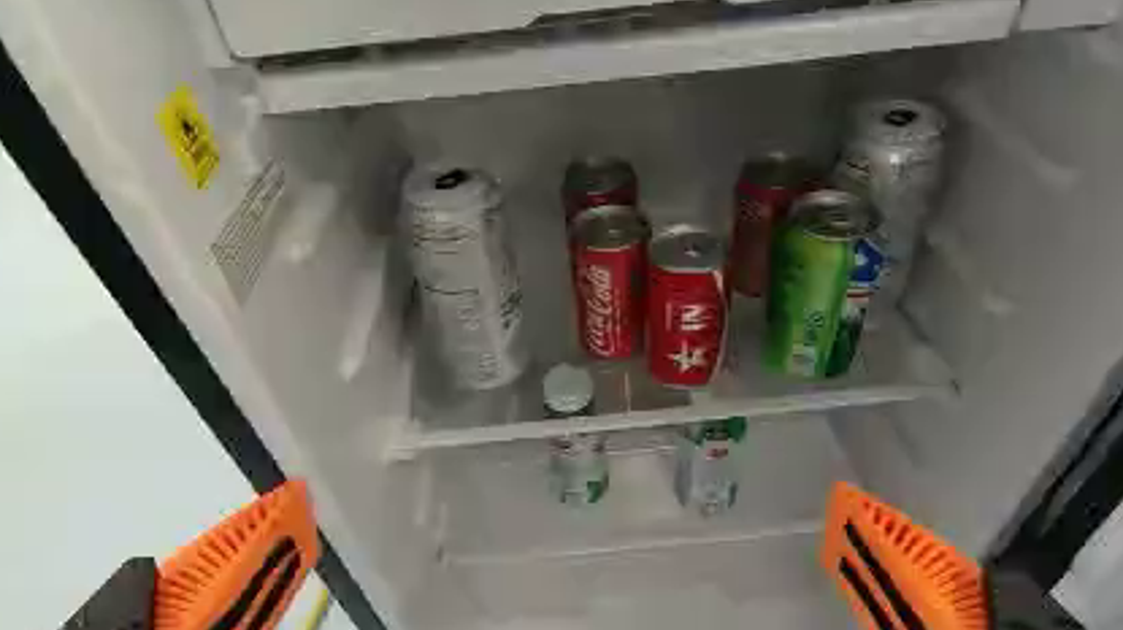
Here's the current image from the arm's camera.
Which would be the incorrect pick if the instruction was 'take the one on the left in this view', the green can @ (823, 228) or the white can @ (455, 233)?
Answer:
the green can
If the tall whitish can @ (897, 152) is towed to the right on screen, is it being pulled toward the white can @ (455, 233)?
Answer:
no
